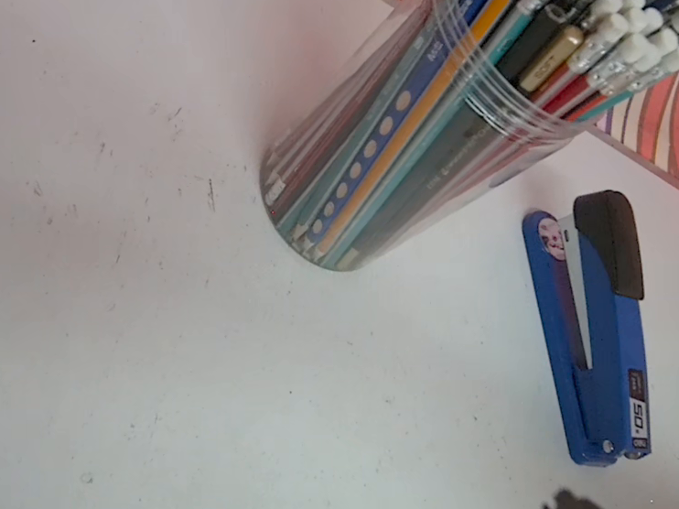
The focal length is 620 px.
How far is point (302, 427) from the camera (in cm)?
28.5
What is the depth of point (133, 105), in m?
0.314
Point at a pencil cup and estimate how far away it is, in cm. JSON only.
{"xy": [425, 130], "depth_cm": 24.1}
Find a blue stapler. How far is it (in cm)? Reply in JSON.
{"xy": [584, 252], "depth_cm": 37.8}
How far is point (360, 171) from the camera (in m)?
0.271
